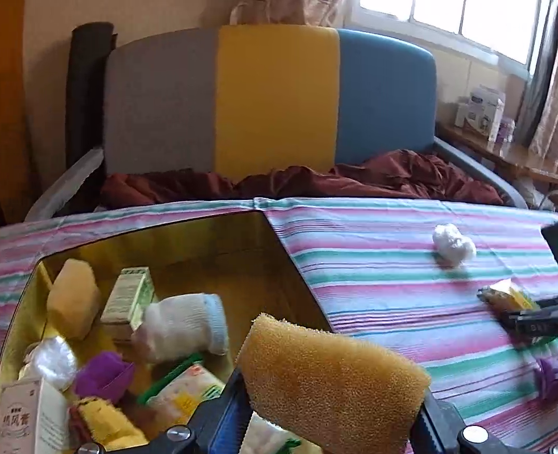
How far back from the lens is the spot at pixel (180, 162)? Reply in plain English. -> The depth is 37.4 inches.
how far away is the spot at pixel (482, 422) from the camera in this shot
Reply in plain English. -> Close to 6.9 inches.
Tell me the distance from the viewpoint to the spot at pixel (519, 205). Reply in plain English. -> 26.1 inches.
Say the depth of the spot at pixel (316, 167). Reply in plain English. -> The spot at pixel (316, 167) sits about 39.7 inches away.
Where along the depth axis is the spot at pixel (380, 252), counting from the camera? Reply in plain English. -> Roughly 15.1 inches from the viewpoint.
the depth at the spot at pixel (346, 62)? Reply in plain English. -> I'd estimate 36.0 inches.
